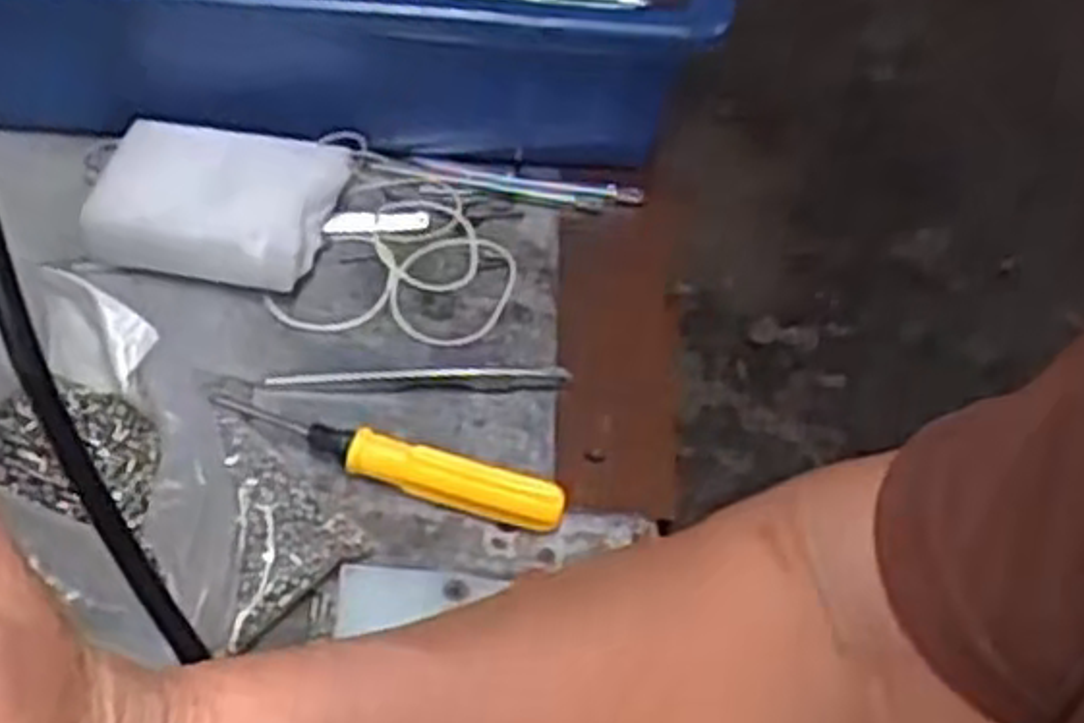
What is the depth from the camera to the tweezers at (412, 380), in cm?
43.7
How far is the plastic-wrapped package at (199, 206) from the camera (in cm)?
46.4
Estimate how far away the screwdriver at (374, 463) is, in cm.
40.8
